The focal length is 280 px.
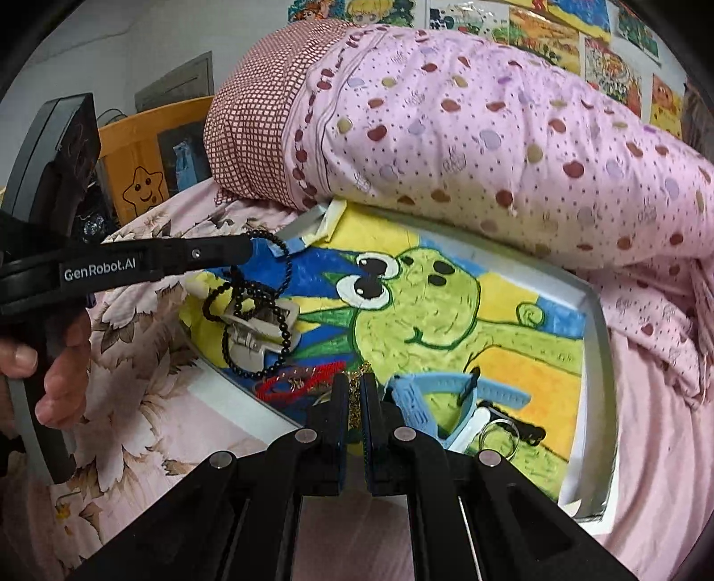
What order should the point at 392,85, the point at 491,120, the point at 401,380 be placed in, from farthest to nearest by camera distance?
the point at 392,85 > the point at 491,120 > the point at 401,380

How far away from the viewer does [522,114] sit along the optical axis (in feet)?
0.54

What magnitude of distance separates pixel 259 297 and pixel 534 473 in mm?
239

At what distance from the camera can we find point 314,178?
0.29 metres

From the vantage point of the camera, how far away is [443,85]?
0.20 meters

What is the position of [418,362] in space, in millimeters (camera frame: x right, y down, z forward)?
(51, 39, 206)

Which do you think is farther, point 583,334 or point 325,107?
point 325,107

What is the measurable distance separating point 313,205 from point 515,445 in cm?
34.1

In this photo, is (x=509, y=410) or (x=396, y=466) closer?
(x=396, y=466)

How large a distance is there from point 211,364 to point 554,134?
0.35 meters

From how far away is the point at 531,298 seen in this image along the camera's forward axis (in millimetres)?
253

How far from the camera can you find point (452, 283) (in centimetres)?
26.9

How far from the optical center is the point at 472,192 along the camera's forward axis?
217 millimetres

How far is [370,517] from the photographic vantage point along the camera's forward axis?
0.13 metres

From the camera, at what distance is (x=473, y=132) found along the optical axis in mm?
186

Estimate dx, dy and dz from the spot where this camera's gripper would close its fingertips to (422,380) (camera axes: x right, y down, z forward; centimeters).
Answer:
(4.3, 0.7, 3.7)

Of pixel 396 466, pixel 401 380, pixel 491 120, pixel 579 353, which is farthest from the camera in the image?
pixel 579 353

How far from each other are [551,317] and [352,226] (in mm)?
251

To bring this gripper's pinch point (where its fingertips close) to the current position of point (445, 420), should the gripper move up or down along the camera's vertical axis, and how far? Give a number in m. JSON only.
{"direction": "down", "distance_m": 0.038}

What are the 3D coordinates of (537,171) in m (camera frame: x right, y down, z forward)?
(0.156, -0.118, 0.170)

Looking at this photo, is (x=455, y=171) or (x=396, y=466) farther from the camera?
(x=455, y=171)

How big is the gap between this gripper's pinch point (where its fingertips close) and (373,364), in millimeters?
78

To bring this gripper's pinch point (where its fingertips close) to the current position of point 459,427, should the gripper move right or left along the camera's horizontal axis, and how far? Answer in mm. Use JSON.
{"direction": "right", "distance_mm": 60}

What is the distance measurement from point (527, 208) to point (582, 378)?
16.4cm

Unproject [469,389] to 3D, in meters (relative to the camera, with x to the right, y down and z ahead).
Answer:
(0.077, 0.052, 0.165)

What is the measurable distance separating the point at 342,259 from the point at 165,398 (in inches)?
8.84

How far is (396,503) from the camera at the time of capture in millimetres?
134
